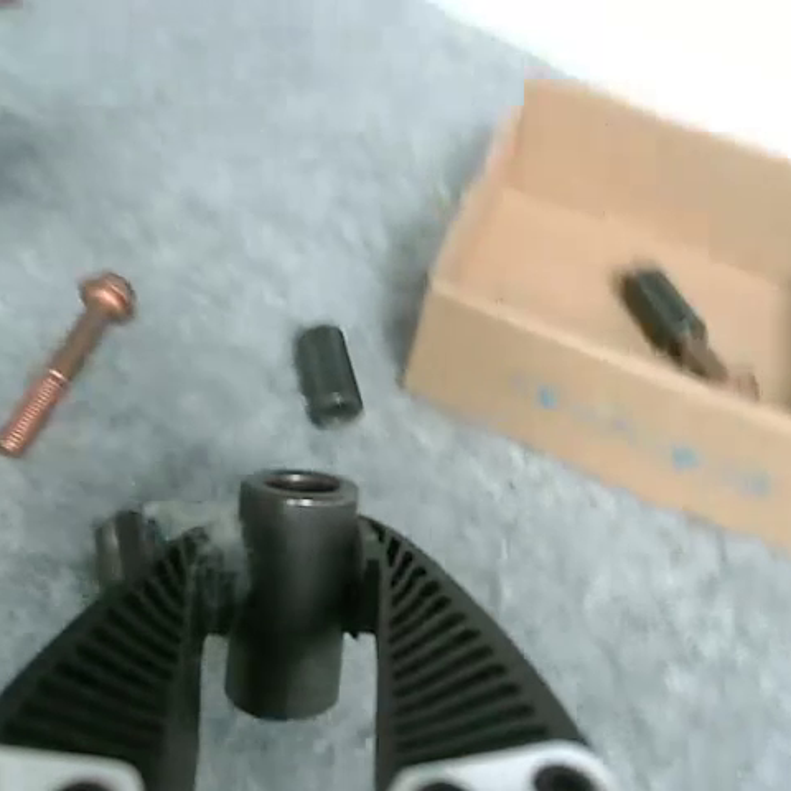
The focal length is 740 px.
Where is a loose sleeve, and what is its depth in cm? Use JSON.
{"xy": [327, 374], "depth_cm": 24.7}
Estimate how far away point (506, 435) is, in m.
0.259
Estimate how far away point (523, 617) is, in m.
0.215
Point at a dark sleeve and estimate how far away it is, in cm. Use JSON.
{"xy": [289, 633], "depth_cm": 11.5}
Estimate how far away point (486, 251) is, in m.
0.314
